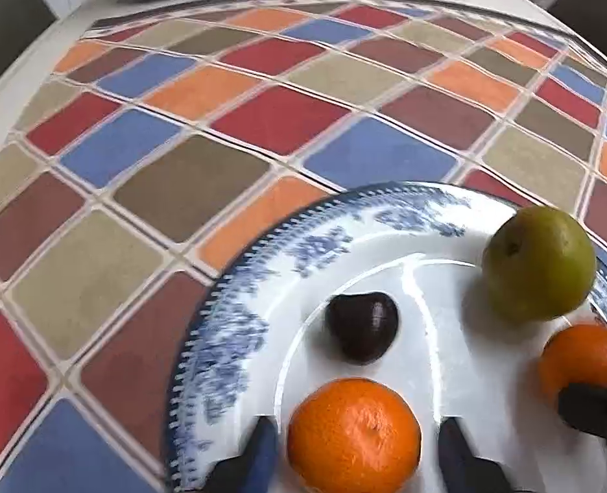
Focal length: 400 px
camera to the surface at (126,248) distance pls
Answer in cm. Digits only. Answer: 18
camera to the surface at (391,470) distance pls
Answer in cm. Digits only. Answer: 9
camera to the surface at (47,212) distance pls
Answer in cm. Digits only. Answer: 20
camera to the surface at (558,373) distance pls
Answer in cm. Digits only. Answer: 12
camera to the surface at (449,398) distance pls
Answer in cm. Digits only. Answer: 13
camera to the surface at (382,315) distance pls
Answer in cm. Digits only. Answer: 13
Is the surface at (180,396) at less than 9 cm from the camera? (yes/no) Answer: No.
